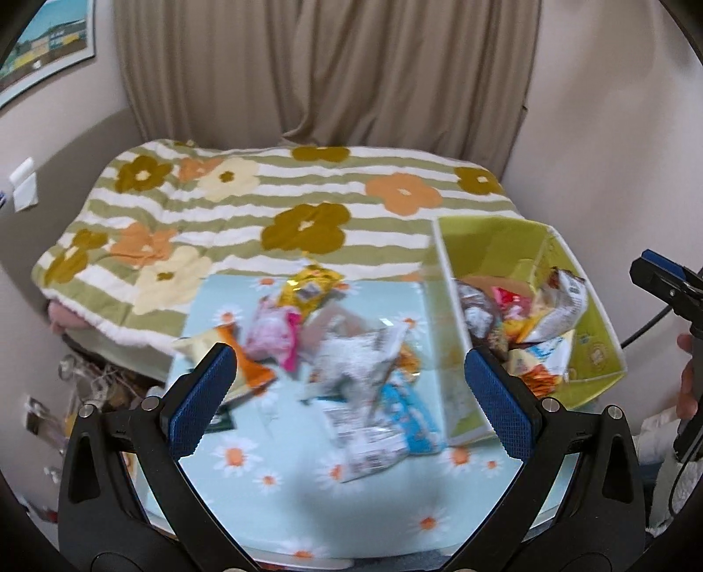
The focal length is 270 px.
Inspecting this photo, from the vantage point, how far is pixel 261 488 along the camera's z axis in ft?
0.86

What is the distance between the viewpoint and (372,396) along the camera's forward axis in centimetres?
27.8

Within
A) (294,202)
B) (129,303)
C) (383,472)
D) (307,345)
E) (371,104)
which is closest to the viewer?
(383,472)

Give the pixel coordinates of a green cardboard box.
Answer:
(598, 335)

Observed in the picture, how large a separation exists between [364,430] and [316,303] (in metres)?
0.23

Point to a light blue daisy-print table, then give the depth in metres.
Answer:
(281, 475), 0.279 metres

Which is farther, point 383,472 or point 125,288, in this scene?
point 125,288

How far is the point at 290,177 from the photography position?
1.15 metres

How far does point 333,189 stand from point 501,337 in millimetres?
915

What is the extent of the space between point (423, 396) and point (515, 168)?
58.84 inches

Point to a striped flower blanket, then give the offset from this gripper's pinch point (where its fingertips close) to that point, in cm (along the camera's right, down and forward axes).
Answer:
(281, 207), offset (-27.2, -27.5, 87.2)

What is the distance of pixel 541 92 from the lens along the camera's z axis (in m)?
0.90

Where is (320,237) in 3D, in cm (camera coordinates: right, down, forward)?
(-10.8, -10.6, 89.3)

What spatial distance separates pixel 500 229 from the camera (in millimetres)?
462

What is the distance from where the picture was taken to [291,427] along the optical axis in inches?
13.00

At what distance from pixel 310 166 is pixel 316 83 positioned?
434 mm

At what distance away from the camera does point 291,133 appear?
52.18 inches

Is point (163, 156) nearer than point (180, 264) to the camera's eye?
No

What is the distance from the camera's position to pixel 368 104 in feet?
4.13

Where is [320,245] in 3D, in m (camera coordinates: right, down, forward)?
(-0.102, -0.078, 0.872)
